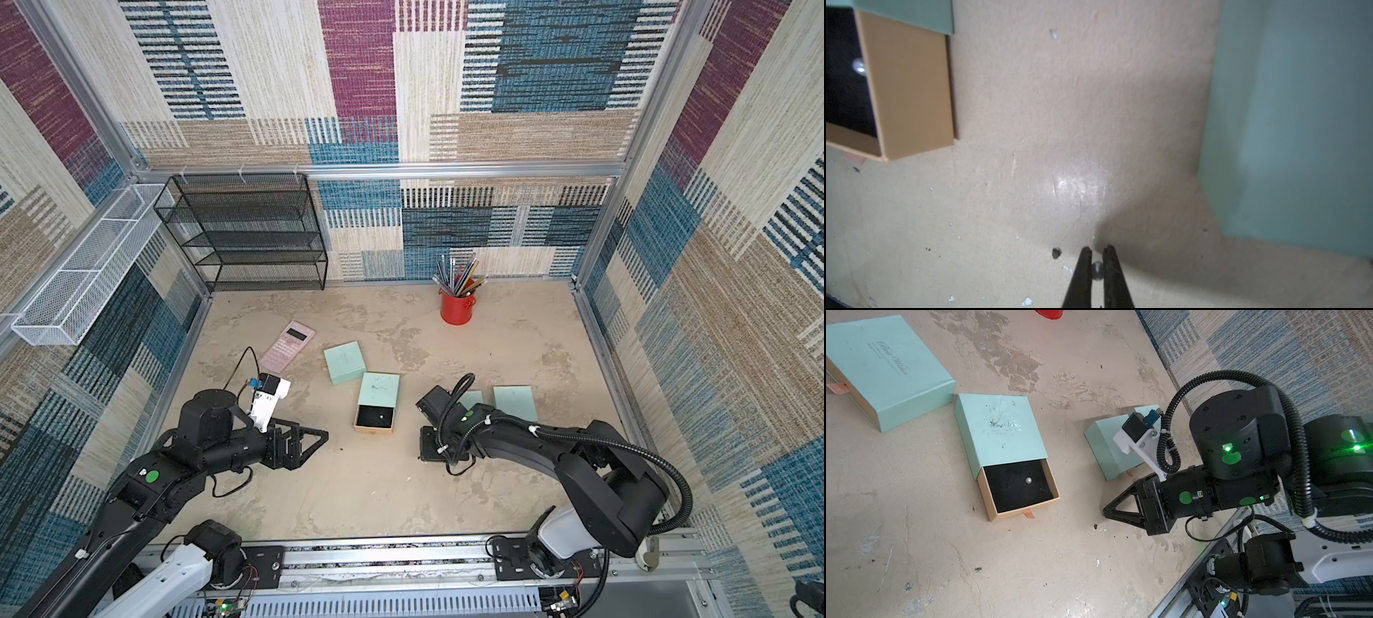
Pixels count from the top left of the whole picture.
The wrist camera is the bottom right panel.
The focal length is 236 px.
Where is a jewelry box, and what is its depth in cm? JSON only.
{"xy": [1003, 430], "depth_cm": 27.9}
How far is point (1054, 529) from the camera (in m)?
0.319
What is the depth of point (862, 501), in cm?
21.9
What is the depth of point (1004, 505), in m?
0.266
